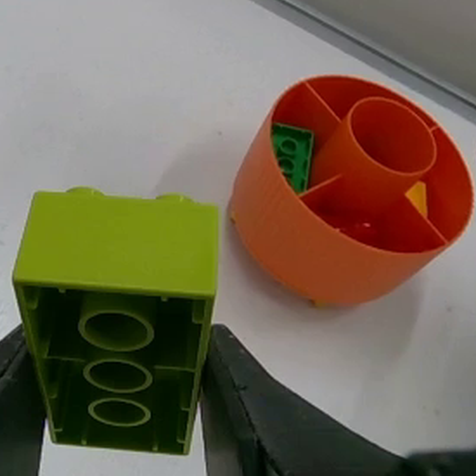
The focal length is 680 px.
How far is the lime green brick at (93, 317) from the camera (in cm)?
11.2
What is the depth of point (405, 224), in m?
0.439
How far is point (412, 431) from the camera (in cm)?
46.1
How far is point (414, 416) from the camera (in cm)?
46.8
